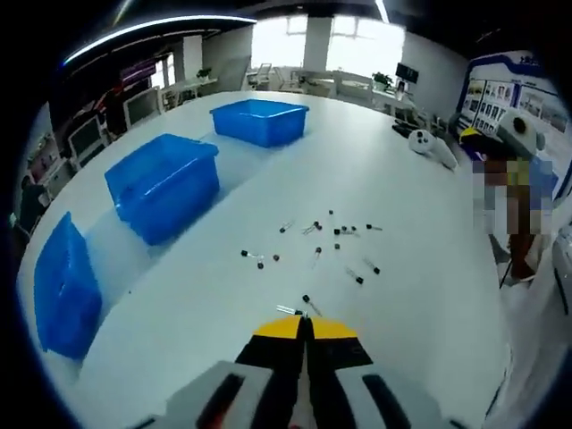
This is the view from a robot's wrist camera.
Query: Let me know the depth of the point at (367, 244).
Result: It's 17.3 centimeters away.
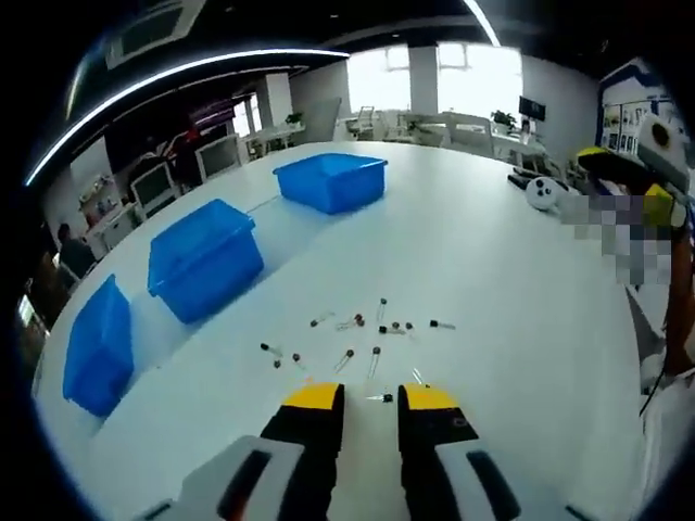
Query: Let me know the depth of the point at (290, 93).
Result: It's 404.8 centimeters away.
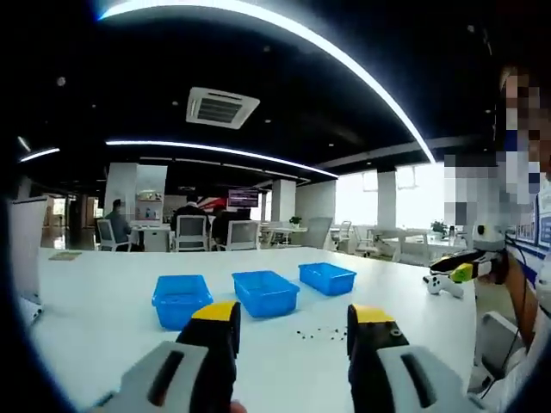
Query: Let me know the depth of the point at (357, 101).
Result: It's 205.7 centimeters away.
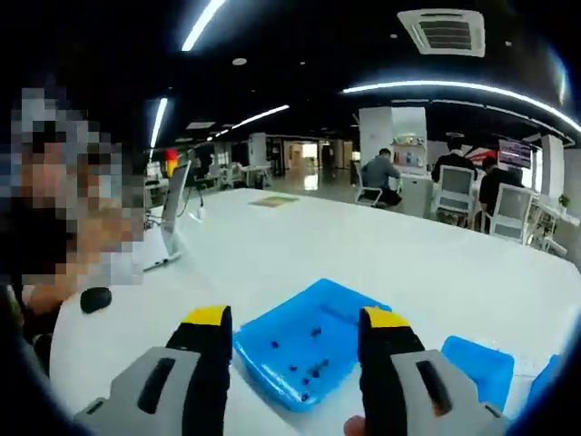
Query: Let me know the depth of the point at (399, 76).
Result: It's 231.2 centimeters away.
